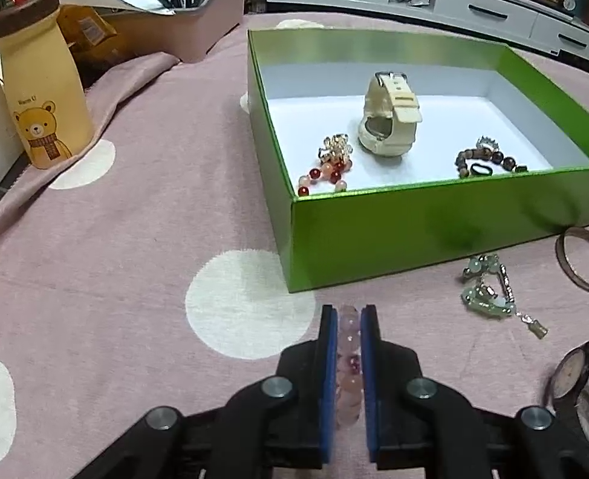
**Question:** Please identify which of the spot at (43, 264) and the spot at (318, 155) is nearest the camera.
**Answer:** the spot at (43, 264)

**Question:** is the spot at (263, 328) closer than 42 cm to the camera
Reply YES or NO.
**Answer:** YES

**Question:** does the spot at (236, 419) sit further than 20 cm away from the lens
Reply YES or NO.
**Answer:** NO

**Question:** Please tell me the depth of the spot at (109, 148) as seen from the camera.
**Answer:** 28.0 cm

